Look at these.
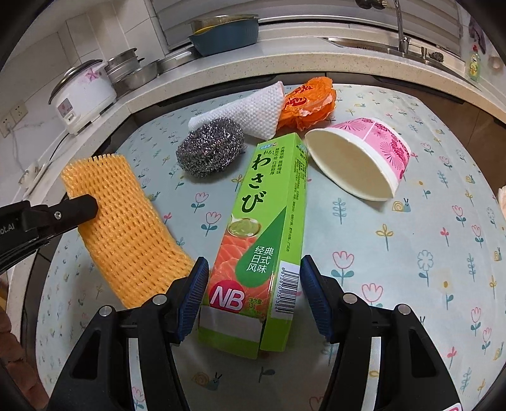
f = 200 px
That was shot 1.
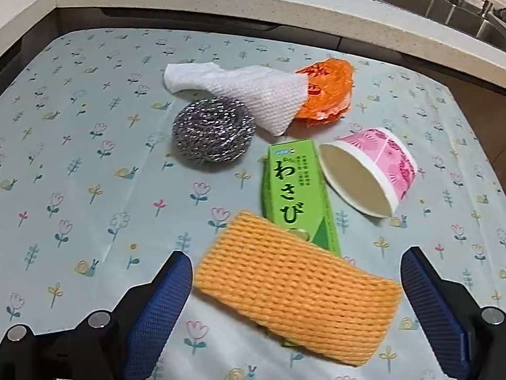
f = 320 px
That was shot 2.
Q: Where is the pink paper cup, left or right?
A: Right
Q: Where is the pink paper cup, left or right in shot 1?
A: Right
